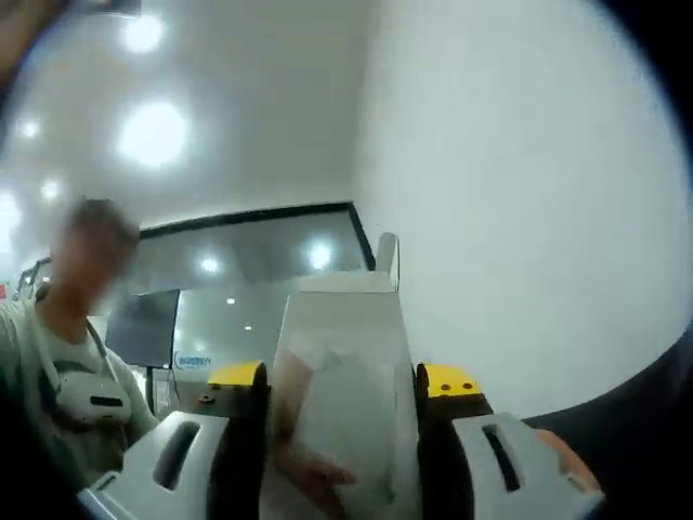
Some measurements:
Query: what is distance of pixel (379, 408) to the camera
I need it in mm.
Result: About 74mm
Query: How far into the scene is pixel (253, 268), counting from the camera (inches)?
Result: About 51.5in
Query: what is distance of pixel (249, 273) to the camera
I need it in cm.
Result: About 128.2cm
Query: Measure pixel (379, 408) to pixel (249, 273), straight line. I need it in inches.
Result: About 52.7in
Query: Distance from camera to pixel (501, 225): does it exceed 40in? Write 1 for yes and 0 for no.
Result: 0
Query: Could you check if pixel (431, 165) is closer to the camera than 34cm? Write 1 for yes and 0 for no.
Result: 0
